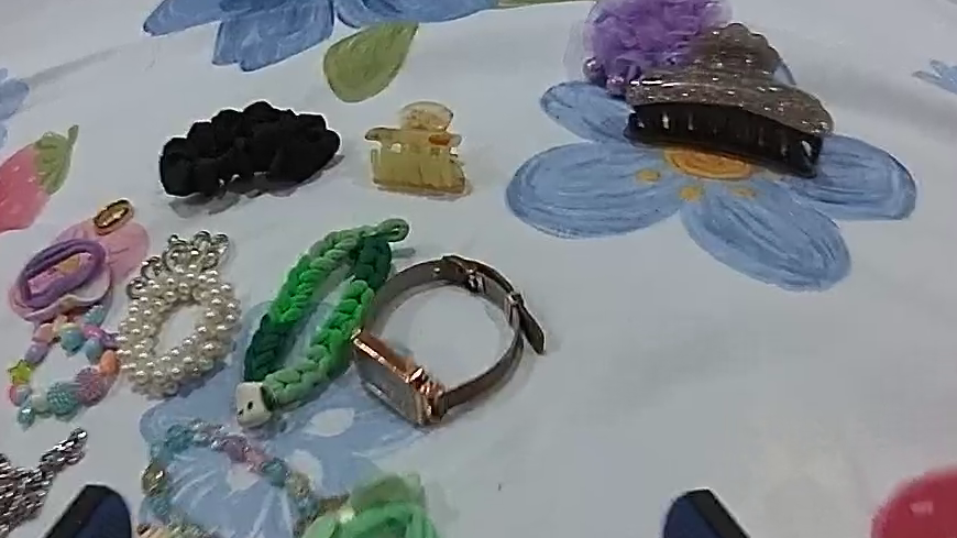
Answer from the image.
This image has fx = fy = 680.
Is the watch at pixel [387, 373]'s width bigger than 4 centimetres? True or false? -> true
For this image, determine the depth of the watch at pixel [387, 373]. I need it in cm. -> 21.6
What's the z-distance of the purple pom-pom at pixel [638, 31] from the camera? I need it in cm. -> 29.6
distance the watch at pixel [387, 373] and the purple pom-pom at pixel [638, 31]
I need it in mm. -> 212
